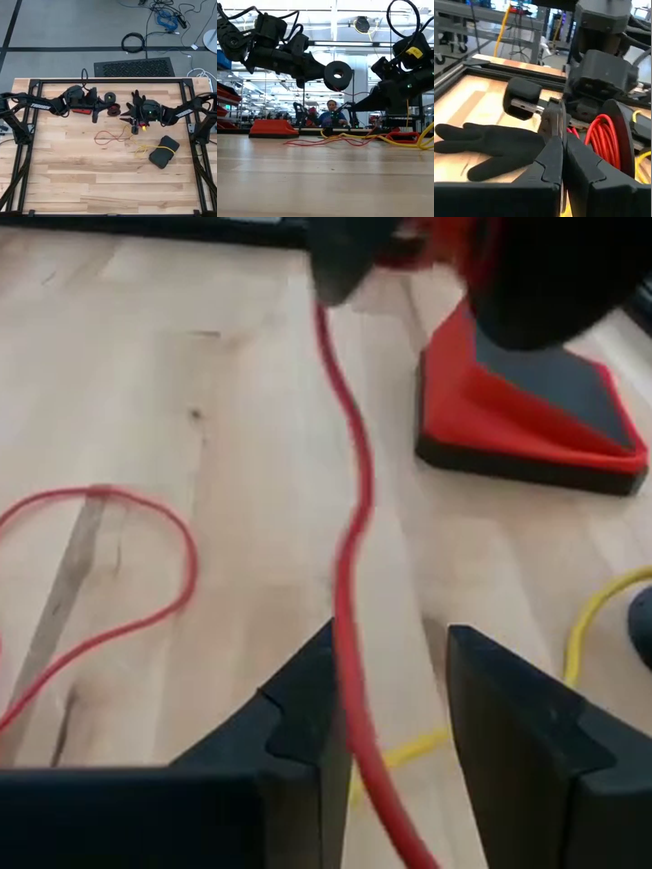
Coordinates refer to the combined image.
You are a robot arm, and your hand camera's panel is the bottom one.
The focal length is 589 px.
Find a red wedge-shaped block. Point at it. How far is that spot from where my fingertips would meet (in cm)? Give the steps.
Where the fingertips would meet: pixel (405, 646), depth ≈ 10.9 cm
Red wedge-shaped block: pixel (527, 408), depth ≈ 26.8 cm
Forward = object depth − fingertip depth = 26.8 − 10.9 = 15.9 cm
Right of the fingertips ≈ 7.1 cm
Down from the fingertips ≈ -8.2 cm
Total distance = √(forward² + right² + down²) = √(15.9² + 7.1² + (-8.2)²) = 19.2 cm
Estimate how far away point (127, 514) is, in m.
0.238
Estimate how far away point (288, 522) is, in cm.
24.5
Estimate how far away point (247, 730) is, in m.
0.065
